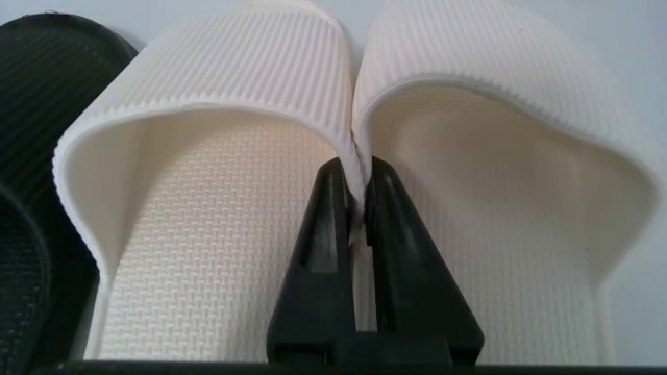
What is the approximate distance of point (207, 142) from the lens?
5.20 inches

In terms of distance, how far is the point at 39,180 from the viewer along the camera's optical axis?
0.360 feet

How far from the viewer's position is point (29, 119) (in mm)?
121

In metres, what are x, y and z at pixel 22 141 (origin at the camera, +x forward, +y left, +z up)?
(0.114, 0.104, 0.015)

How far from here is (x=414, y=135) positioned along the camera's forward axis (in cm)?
13.9

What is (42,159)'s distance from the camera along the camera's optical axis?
0.374 ft

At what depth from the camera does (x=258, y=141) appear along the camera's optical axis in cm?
13.0

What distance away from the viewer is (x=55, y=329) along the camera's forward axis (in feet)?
0.37

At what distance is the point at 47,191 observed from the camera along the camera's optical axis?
11.1cm

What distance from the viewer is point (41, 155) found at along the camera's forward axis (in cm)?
11.5
